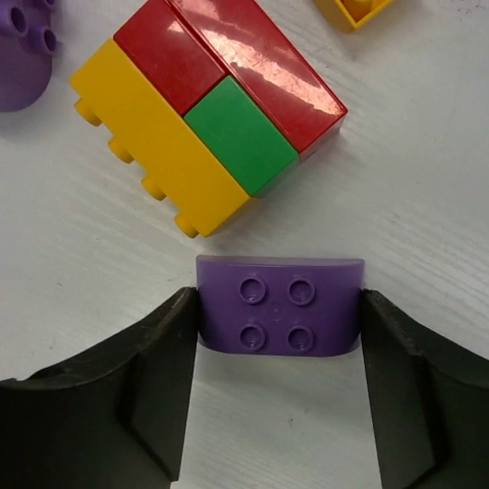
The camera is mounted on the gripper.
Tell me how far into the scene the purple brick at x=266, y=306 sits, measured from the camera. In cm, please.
13.6 centimeters
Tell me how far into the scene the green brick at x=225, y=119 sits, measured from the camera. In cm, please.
11.7 centimeters
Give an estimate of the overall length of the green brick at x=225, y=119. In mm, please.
31 millimeters
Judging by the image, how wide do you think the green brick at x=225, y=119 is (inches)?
0.7 inches
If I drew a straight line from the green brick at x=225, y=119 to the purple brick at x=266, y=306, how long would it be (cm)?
6.1 centimeters
